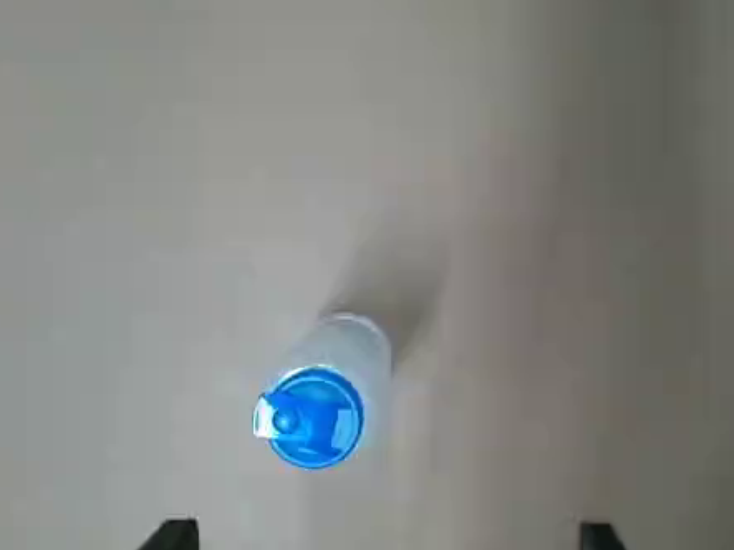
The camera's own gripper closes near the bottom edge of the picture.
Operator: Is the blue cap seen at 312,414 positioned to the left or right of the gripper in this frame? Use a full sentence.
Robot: To bring the tool in line with the blue cap seen at 312,414, nudge it left.
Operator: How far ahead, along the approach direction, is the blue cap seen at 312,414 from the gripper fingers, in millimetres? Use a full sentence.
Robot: Along the gripper's pointing direction, the blue cap seen at 312,414 lies ahead of the fingertips by 250 millimetres.
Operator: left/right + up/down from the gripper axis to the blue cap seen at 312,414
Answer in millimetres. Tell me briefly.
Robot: It's 69 millimetres left and 39 millimetres down.
